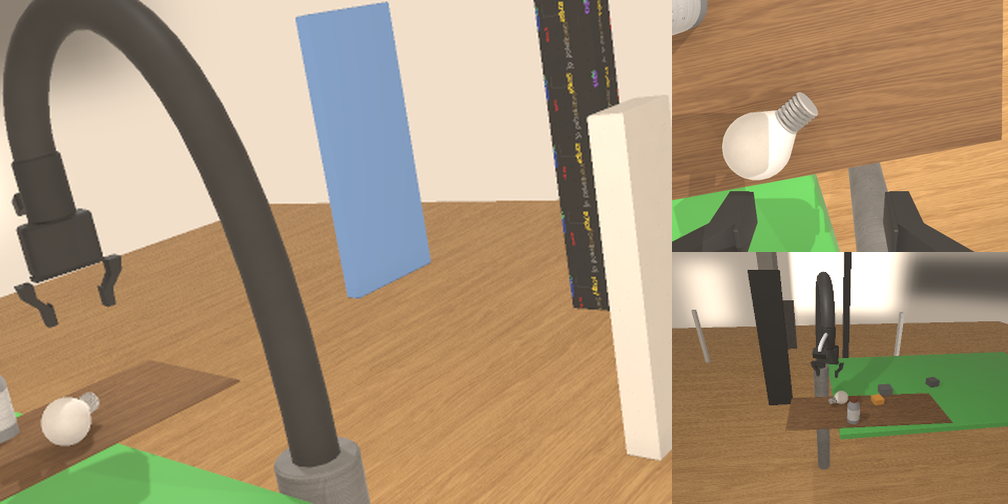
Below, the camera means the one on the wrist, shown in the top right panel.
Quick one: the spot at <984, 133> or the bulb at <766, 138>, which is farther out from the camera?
the spot at <984, 133>

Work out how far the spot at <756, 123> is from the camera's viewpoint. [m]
Somewhere near 0.254 m.

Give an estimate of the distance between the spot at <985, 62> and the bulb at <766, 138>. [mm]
It's about 203 mm.

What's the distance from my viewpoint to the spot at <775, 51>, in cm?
Estimated at 27.1 cm.

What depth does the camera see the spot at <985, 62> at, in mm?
Roughly 281 mm.

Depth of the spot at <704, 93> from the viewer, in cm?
Around 28.5 cm.

